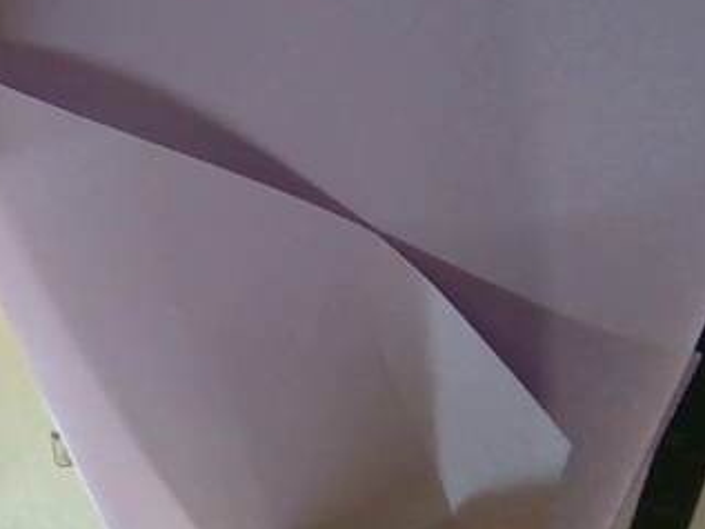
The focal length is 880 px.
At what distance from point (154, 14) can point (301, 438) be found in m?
0.048

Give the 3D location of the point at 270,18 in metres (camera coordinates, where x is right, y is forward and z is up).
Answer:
(-0.008, 0.086, 0.024)

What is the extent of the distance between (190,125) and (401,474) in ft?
0.139

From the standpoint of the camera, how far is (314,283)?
0.085 metres

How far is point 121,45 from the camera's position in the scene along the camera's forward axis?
9.8 centimetres

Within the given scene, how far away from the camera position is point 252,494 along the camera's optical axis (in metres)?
0.093

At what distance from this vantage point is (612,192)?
0.069 m

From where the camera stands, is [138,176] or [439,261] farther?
[138,176]

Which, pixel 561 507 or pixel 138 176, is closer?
pixel 561 507

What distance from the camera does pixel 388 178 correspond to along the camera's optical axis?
80 millimetres

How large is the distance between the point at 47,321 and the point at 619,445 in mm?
72

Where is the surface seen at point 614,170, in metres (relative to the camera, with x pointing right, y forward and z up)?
(0.019, 0.069, 0.007)

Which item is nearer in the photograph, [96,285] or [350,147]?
[350,147]

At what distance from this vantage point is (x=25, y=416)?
120 millimetres

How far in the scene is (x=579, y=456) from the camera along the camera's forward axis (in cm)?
7.2

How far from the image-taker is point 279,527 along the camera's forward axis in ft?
0.301

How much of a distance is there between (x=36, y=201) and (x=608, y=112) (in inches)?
2.73

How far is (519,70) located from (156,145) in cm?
4.2

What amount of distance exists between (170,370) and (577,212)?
0.164 feet

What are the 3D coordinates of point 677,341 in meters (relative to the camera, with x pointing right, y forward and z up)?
(0.024, 0.068, -0.006)

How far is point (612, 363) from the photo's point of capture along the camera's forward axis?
2.77 inches
